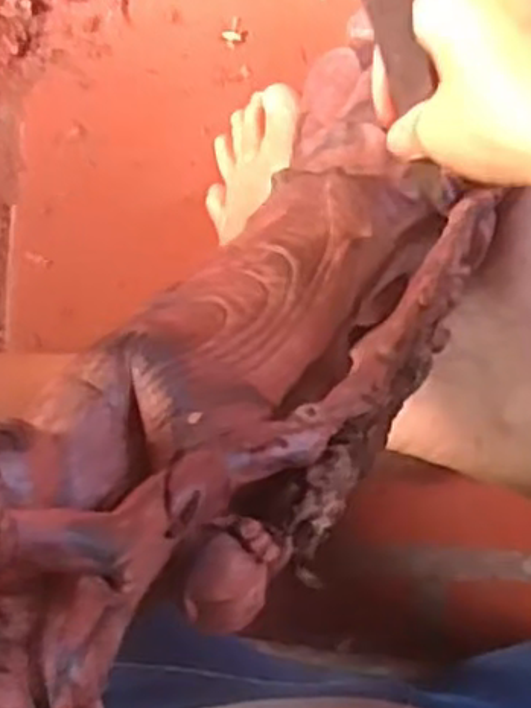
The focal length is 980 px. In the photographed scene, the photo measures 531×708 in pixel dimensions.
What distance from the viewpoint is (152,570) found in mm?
301

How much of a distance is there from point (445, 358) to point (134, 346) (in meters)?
0.22

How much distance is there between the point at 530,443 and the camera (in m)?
0.48

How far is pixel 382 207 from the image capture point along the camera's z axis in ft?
1.39

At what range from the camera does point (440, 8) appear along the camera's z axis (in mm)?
343

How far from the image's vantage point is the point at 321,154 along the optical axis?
1.450 ft

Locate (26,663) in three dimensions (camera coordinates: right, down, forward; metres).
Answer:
(-0.056, 0.072, 0.237)

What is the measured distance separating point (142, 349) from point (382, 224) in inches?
6.27

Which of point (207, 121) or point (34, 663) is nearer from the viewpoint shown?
point (34, 663)

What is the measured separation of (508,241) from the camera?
0.50 metres

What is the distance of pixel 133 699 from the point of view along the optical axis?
16.20 inches

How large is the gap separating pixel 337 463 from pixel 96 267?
0.900 ft

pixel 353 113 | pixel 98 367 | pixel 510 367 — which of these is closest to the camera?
pixel 98 367

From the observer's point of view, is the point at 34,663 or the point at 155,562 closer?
the point at 34,663

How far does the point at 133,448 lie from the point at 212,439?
2.4cm

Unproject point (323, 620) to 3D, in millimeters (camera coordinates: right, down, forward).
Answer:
(35, 159, 605)

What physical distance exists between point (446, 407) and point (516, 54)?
0.684ft

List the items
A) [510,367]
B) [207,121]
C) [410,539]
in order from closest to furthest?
1. [510,367]
2. [207,121]
3. [410,539]

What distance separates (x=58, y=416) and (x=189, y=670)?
194mm

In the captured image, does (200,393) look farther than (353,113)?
No

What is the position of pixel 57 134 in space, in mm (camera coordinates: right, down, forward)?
(-118, -125, 550)

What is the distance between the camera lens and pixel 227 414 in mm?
301

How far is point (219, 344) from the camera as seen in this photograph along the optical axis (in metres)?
0.32
